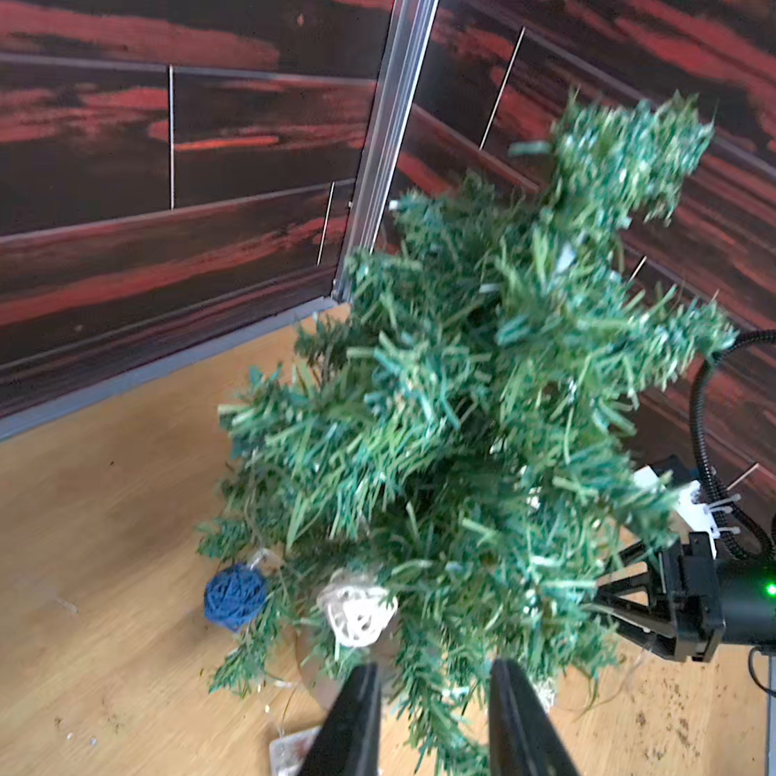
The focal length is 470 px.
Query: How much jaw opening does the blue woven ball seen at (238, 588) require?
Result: about 3.0 cm
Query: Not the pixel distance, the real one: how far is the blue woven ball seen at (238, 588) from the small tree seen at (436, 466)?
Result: about 13.1 cm
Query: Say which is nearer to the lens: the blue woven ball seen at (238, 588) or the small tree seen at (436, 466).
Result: the small tree
